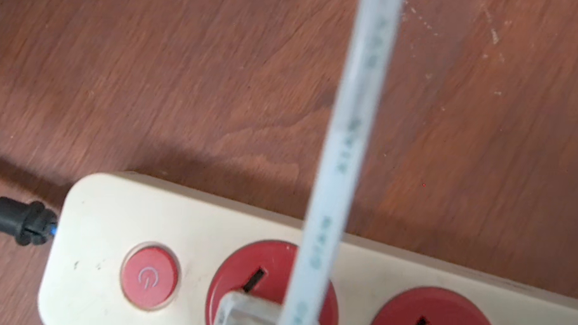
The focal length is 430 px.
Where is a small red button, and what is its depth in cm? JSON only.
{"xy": [148, 277], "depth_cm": 11.7}
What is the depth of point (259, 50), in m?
0.150
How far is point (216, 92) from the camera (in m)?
0.148
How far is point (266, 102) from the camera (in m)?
0.147
